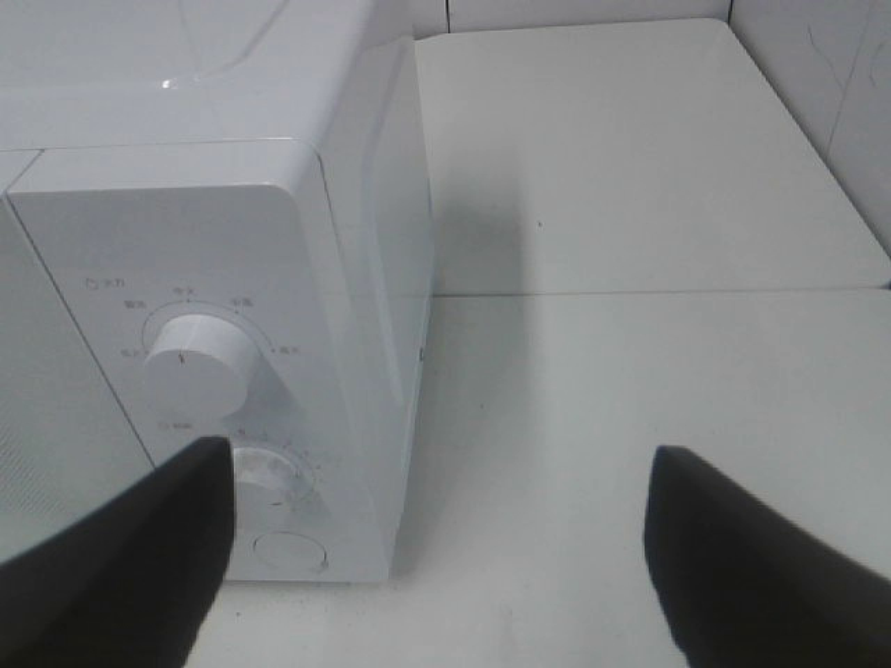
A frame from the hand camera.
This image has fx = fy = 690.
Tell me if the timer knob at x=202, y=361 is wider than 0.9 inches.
Yes.
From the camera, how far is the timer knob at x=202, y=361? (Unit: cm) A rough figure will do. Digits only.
24
